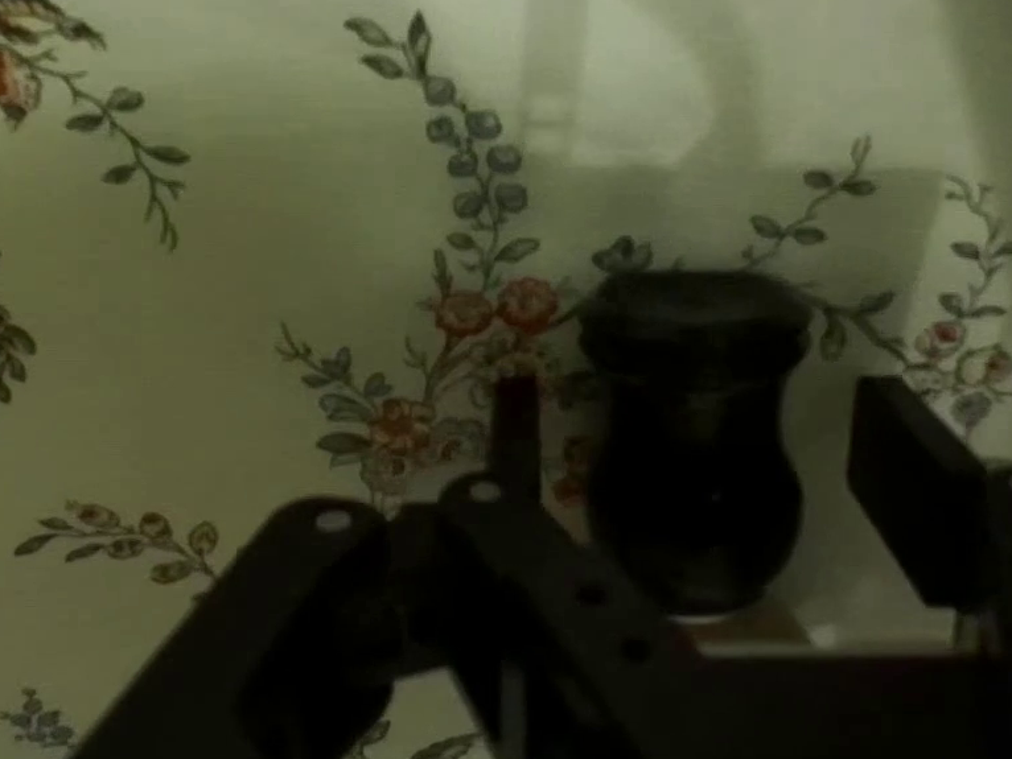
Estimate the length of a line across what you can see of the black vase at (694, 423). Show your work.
True size ≈ 5.9 cm
Edge pixels: (694, 271), (694, 615)
Size in the image = 615 - 271 = 344 px
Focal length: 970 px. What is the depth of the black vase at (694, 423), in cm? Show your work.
Depth = focal length · true size / size in the image = 970 · 5.9 / 344 = 16.6 cm
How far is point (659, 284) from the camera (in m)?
0.160
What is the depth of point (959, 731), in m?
0.085
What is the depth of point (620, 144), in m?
0.157
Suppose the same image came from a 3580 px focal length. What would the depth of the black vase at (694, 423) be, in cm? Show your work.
Depth = focal length · true size / size in the image = 3580 · 5.9 / 344 = 61.4 cm
